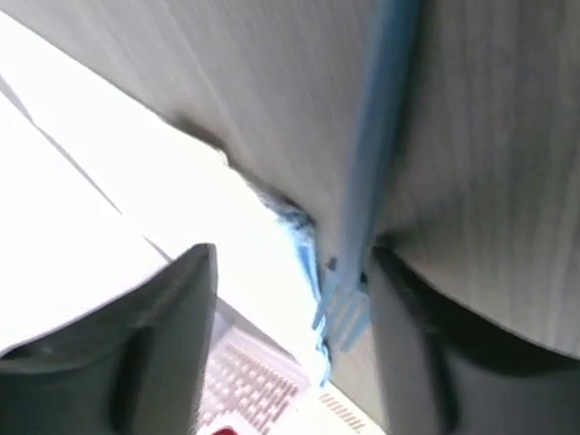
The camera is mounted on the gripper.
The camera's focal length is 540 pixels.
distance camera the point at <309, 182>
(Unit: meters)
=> approximately 0.146 m
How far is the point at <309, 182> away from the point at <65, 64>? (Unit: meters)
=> approximately 0.131 m
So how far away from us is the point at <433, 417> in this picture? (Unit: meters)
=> approximately 0.082 m
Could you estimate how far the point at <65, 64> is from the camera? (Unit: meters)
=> approximately 0.217 m
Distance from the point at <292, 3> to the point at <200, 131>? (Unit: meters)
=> approximately 0.090 m
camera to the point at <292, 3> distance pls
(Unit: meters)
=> approximately 0.089 m
